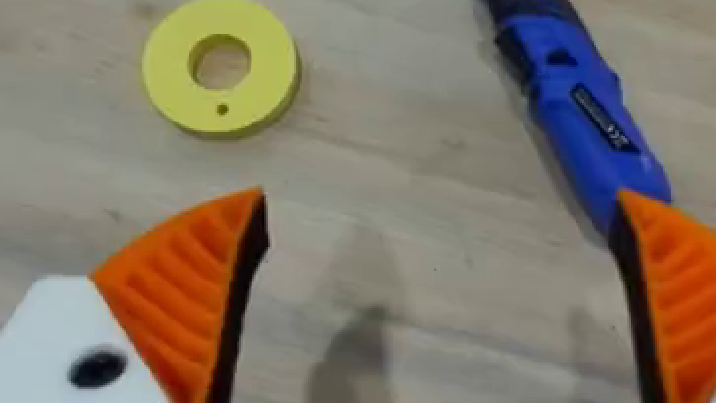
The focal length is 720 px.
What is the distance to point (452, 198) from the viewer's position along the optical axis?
0.427 metres

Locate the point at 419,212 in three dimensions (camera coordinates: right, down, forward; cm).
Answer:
(3.7, 0.6, 42.5)

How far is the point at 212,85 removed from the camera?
1.458 ft

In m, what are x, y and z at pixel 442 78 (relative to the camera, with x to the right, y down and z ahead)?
(0.053, -0.077, 0.446)

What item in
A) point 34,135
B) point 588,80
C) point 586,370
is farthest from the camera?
point 34,135

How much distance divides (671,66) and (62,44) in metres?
0.383

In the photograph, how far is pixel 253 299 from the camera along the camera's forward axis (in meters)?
0.414

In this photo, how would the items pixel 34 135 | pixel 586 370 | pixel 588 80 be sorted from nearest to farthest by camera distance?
pixel 588 80
pixel 586 370
pixel 34 135

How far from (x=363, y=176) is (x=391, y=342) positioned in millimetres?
98

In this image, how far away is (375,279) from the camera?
41.6 cm

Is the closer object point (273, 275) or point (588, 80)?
point (588, 80)

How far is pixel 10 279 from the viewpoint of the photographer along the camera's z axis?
0.419 meters

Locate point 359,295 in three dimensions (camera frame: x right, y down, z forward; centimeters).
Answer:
(0.2, 5.3, 41.4)

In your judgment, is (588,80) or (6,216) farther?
(6,216)

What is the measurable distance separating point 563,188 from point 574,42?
90 millimetres

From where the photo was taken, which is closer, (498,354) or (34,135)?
(498,354)

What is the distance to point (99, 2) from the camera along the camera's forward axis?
0.461 meters

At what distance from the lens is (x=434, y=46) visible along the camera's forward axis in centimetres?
45.1

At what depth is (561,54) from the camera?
15.20 inches

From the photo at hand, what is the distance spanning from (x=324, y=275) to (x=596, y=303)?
0.158 m

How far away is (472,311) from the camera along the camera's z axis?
1.346ft

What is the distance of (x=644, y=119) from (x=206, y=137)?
0.881ft

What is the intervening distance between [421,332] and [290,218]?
0.327ft
